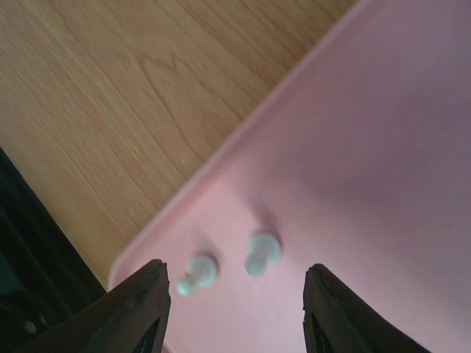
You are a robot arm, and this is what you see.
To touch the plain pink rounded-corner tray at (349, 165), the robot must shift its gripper 4.5 cm right, 2.4 cm up and 4.0 cm forward.
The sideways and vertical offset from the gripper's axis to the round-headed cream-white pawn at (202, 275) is 1.9 cm left and 3.6 cm down.
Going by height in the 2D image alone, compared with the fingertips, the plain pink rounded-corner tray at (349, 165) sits higher.
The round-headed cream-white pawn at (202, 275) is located 5.5 cm from the end effector's fingertips.
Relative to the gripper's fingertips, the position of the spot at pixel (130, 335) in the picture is lower.
